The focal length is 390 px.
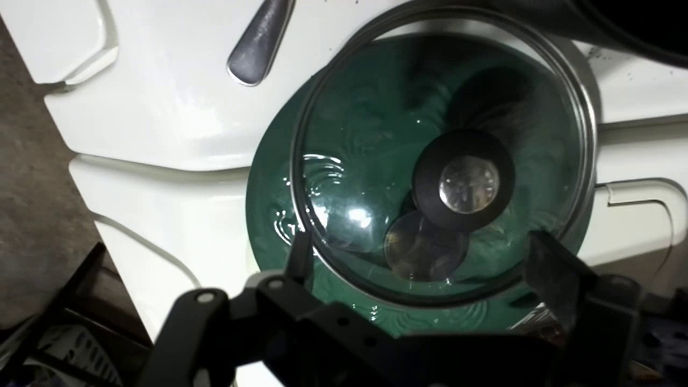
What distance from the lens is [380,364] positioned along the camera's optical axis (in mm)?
76

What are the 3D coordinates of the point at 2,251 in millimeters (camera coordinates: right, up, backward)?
(-1168, -189, -1343)

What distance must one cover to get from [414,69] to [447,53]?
0.069 ft

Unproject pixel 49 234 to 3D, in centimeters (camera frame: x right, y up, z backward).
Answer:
(-98.0, -12.8, -130.1)

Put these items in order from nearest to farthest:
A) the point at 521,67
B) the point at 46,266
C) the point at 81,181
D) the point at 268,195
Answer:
the point at 521,67 < the point at 268,195 < the point at 81,181 < the point at 46,266

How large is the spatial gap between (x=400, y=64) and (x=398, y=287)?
14.7cm

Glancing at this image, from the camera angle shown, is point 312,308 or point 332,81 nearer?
point 312,308

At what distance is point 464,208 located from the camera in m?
0.20

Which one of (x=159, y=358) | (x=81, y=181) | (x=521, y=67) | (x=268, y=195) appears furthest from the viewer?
(x=81, y=181)

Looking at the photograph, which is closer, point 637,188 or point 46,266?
point 637,188

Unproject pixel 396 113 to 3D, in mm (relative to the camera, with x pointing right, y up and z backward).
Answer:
(30, 49, -234)

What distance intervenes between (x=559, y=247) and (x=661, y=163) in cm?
20.2

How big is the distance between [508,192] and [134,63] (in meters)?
0.24

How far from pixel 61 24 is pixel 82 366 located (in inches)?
57.89

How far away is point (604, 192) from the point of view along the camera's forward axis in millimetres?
279

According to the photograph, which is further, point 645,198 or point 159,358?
point 645,198

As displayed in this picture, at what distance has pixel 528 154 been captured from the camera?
9.64 inches

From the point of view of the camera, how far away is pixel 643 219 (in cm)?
28.6

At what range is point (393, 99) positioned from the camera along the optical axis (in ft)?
0.76

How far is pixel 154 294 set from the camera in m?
0.40

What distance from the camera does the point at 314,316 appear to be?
0.09 meters

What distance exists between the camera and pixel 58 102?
1.052ft

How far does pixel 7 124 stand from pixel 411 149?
4.382ft
